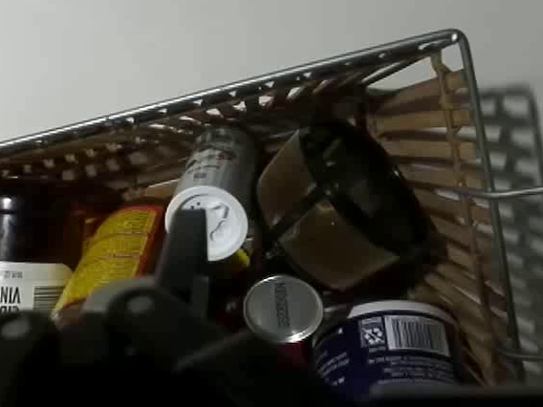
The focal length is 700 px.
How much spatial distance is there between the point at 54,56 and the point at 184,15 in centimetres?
8.5

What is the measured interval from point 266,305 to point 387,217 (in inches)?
3.02

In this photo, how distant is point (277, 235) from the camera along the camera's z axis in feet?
1.145

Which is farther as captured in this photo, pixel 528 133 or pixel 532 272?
pixel 532 272

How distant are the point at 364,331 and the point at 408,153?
100mm

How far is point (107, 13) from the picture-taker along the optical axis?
40.5cm

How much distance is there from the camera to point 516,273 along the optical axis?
46.2 cm

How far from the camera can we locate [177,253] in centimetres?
13.6

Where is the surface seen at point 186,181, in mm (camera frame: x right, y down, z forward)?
(-43, -12, 356)

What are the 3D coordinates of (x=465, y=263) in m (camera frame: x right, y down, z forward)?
(0.102, 0.031, 0.375)

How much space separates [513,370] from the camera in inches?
15.58

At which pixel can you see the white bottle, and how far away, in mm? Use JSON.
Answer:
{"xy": [225, 225], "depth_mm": 349}

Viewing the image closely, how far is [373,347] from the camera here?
0.378 meters

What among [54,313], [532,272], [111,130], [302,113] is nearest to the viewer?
[111,130]

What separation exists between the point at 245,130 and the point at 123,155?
0.250 ft

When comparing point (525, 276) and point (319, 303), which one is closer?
point (319, 303)

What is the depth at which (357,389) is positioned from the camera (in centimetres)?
37.4

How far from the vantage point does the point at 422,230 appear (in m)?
0.366
